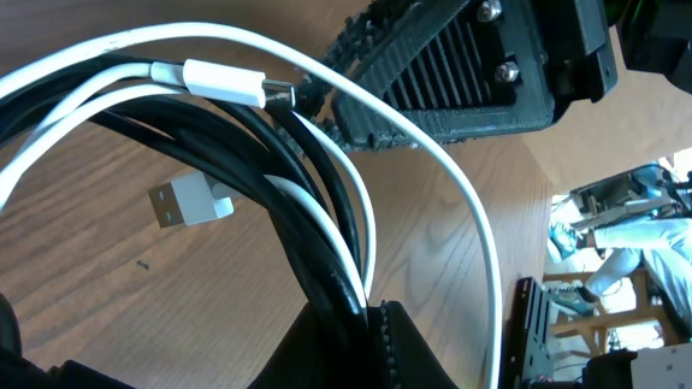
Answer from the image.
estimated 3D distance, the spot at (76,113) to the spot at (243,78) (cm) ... 3
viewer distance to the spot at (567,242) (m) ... 1.91
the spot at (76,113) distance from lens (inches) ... 3
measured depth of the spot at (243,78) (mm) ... 82
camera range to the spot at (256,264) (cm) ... 33
